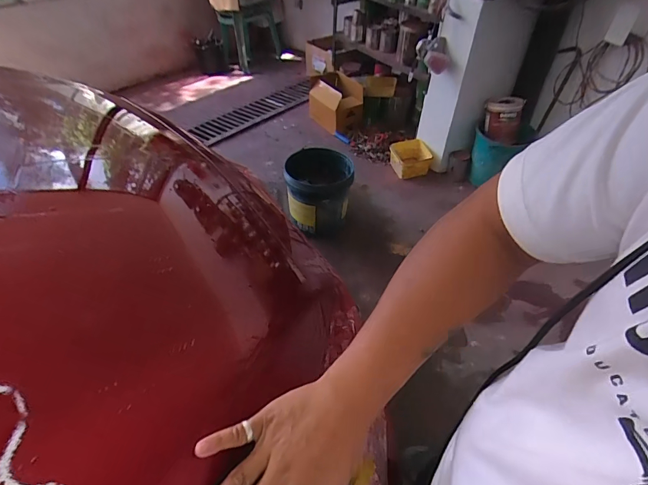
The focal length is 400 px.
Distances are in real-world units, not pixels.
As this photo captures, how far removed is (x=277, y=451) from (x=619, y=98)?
1.280ft

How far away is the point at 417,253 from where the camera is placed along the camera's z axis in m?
0.382

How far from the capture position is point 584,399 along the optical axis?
0.232 metres

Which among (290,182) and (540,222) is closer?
(540,222)

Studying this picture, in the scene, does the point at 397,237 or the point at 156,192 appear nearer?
the point at 156,192

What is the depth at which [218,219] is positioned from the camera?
1.061 meters

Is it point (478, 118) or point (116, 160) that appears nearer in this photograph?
point (116, 160)

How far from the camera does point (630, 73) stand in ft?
6.044

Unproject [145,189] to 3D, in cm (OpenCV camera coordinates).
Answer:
(-54.0, -16.0, 120.7)

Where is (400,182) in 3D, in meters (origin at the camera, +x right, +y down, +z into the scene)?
(0.441, -0.347, 2.286)

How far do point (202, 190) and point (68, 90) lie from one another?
0.831 m

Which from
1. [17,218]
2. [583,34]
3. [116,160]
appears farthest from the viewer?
[583,34]

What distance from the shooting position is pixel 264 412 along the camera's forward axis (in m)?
0.393

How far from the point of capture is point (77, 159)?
171.6cm

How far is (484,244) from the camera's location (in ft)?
1.128

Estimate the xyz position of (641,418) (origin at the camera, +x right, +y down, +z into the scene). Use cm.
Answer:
(15.6, 8.7, 19.5)

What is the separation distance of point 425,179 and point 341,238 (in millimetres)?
733

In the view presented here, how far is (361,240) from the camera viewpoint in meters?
1.894

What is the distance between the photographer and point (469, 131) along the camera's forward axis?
2541mm

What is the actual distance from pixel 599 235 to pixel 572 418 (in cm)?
12.2

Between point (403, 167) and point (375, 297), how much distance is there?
87.4cm

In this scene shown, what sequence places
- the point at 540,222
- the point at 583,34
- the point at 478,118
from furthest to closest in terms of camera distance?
the point at 478,118 → the point at 583,34 → the point at 540,222

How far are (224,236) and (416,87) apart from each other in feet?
6.756
